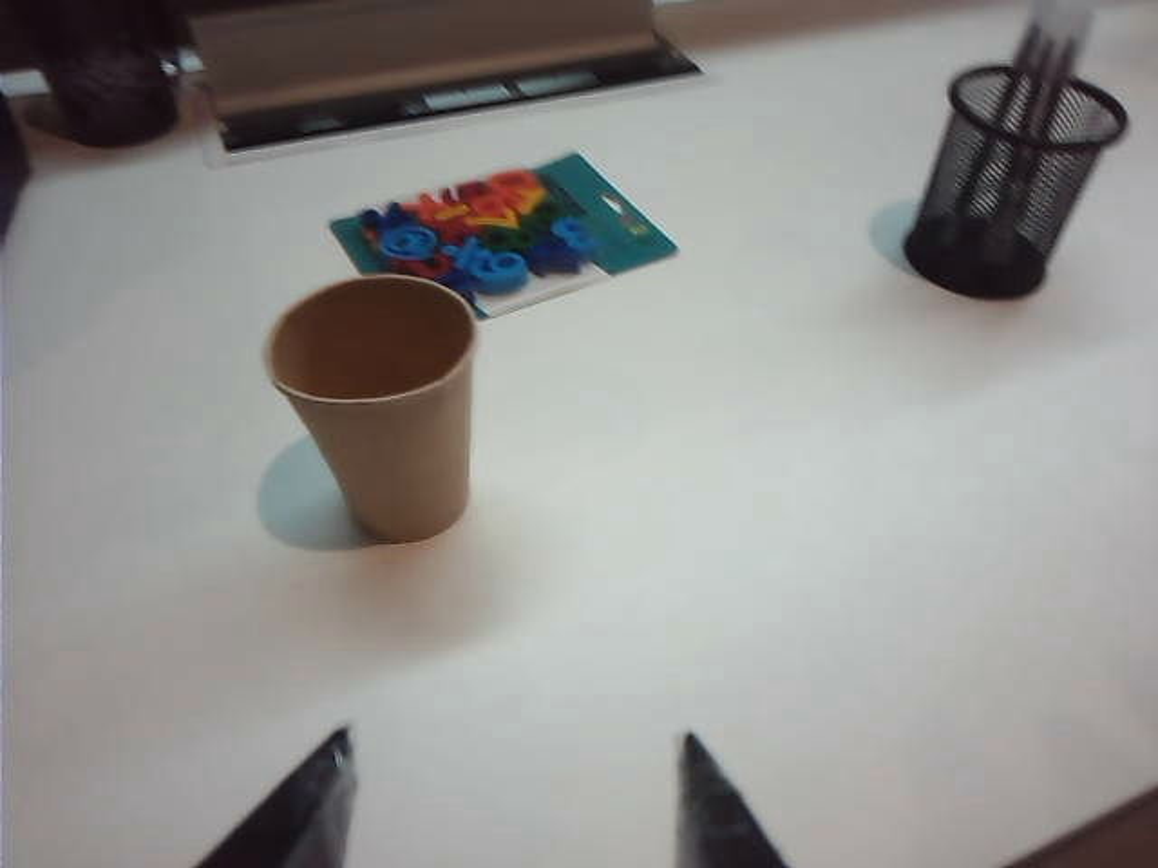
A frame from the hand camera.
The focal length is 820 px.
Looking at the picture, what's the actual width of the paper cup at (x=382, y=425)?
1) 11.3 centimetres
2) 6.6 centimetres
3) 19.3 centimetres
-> 2
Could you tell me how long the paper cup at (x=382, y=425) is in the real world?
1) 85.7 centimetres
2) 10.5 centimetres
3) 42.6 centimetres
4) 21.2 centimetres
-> 2
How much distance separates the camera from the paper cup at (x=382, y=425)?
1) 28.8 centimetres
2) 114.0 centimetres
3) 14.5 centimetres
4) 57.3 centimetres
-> 1
